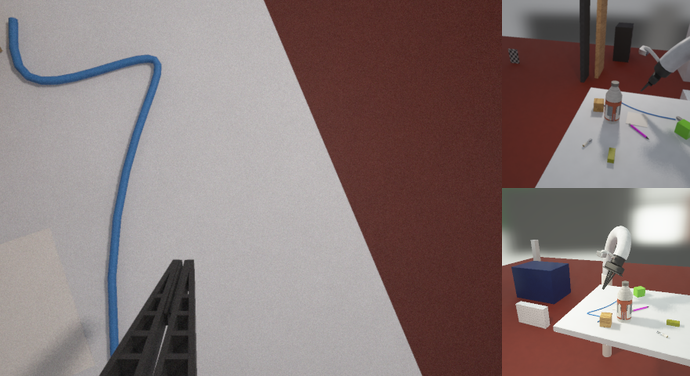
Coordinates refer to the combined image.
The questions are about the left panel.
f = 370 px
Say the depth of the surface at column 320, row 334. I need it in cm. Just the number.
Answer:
26.5
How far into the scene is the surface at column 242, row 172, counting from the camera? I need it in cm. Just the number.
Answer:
26.7
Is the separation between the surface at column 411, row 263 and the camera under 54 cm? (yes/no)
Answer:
no
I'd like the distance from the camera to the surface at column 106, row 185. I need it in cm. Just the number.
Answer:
24.7
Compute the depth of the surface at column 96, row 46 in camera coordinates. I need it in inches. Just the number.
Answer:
10.1
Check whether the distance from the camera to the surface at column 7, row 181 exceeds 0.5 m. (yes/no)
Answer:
no
